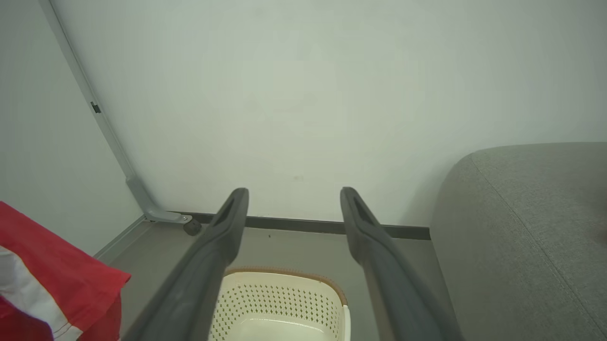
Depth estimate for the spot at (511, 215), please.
The spot at (511, 215) sits about 313 millimetres away.
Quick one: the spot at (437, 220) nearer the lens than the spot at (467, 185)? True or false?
false
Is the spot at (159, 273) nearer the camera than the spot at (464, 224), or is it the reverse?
The spot at (464, 224), by the look of it.
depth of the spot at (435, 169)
I'd estimate 590 millimetres.
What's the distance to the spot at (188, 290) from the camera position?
Roughly 64 millimetres from the viewpoint.
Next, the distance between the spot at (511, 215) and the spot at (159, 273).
It's about 905 millimetres.
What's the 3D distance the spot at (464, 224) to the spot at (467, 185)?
Looks like 74 millimetres.
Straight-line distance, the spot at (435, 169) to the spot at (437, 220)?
Around 139 millimetres, point to point.
